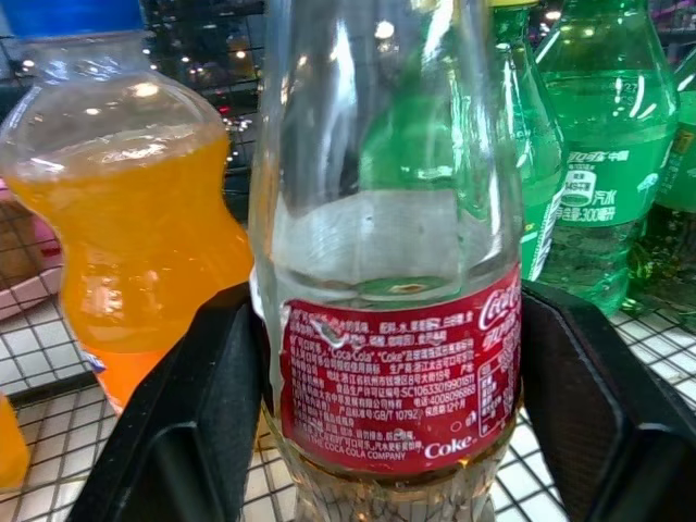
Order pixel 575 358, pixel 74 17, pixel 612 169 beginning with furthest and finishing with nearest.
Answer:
pixel 612 169 → pixel 74 17 → pixel 575 358

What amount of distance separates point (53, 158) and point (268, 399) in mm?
78

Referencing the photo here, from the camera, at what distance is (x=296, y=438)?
79 millimetres

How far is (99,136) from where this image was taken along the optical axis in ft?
0.344

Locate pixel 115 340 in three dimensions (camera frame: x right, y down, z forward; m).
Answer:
(-0.067, 0.023, 0.123)

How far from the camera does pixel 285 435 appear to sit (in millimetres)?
81

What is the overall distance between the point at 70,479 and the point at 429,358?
18.1 cm

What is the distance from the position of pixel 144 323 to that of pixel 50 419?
0.125 metres

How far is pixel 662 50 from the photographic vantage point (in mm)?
161

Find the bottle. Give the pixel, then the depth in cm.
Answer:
(392,326), 6.6 cm

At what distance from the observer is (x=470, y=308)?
2.65 inches

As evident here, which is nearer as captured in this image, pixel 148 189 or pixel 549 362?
pixel 549 362

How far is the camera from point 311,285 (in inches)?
2.68

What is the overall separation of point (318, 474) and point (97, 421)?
0.531 ft

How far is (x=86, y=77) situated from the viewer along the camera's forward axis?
0.104 metres

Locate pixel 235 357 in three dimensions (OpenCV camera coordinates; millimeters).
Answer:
(-20, 17, 76)

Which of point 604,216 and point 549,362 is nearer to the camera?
point 549,362

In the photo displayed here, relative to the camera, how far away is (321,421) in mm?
74
